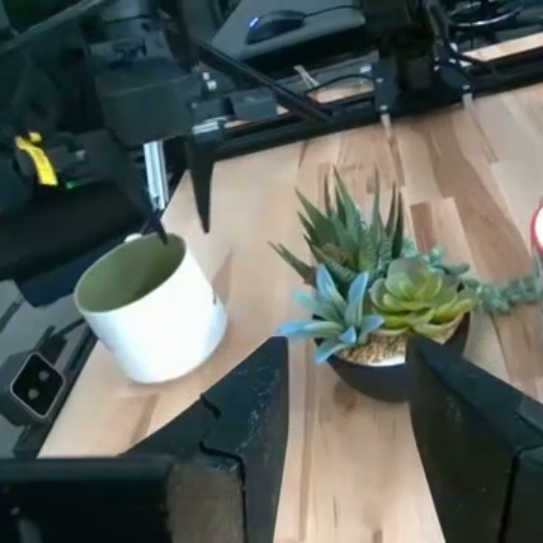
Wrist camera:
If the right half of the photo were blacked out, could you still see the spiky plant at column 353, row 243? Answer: no
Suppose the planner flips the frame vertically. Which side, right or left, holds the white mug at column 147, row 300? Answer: left
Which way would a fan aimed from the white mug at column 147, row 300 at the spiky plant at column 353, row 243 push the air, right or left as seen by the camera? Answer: right
